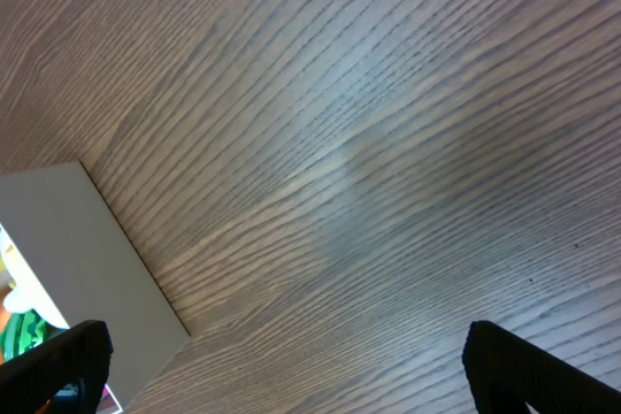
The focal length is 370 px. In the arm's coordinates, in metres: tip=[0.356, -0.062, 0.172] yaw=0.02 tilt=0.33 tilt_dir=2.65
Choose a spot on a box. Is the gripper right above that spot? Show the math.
Box: at (40, 205)
Where the gripper would land: (358, 189)
Offset right in the image ≈ -0.226 m
Offset up in the image ≈ -0.014 m
Image right, in the arm's axes = (cos(yaw), sin(yaw)) = (cos(0.02), sin(0.02)) = (1.000, 0.020)
Image up, in the arm's axes = (-sin(yaw), cos(yaw)) = (-0.020, 1.000)
Move = offset right × image right + offset up × image up = -0.226 × (1.000, 0.020) + (-0.014) × (-0.020, 1.000) = (-0.226, -0.019) m
Goal = tip + move = (0.356, -0.062) + (-0.226, -0.019) = (0.130, -0.081) m
Distance to move = √((-0.226)² + (-0.019)²) = 0.227 m
Lined up (within 0.02 m)? 0.227 ≥ 0.02, so no
